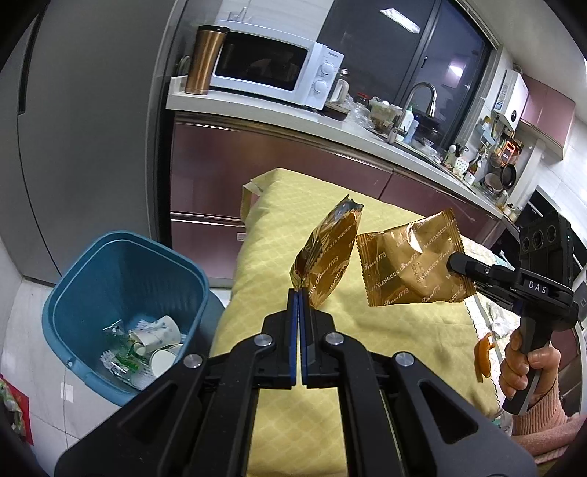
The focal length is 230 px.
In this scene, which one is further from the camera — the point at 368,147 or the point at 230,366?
the point at 368,147

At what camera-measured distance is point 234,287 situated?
0.686ft

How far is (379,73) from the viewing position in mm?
1052

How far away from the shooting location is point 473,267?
0.521ft

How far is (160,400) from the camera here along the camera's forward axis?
0.05m

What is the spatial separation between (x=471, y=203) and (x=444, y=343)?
1.19 metres

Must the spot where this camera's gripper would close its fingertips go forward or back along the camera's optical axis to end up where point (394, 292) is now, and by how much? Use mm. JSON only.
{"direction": "forward", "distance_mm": 43}

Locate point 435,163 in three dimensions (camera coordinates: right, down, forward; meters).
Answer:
(0.924, -0.492, 1.227)

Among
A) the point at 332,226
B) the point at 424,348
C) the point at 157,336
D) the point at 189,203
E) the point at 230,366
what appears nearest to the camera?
the point at 230,366

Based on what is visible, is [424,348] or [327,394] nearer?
[327,394]

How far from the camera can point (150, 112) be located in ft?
1.21

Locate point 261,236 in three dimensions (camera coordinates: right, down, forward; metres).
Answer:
(-0.040, -0.001, 0.267)

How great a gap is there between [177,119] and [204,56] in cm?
18.6

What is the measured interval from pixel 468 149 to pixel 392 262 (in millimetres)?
1999

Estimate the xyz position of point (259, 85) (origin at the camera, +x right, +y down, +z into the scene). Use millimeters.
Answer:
(-120, -505, 621)

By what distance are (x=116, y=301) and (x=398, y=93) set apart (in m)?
1.71

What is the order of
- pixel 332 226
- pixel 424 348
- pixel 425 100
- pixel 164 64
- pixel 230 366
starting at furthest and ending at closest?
pixel 425 100
pixel 164 64
pixel 424 348
pixel 332 226
pixel 230 366

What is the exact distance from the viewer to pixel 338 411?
0.14 meters

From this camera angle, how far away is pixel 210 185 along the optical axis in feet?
2.07

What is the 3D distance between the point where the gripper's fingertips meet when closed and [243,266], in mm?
113

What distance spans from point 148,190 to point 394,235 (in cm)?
58.6

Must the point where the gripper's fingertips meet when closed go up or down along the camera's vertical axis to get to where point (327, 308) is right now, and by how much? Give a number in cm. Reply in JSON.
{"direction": "down", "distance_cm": 3.6}

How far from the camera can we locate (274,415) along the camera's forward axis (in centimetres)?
12.4

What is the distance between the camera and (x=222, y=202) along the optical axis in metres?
0.68

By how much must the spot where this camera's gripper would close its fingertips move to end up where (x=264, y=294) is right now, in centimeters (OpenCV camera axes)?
(-2.9, 1.8, 7.5)

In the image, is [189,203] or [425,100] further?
[425,100]

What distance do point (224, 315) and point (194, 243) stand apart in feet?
2.10
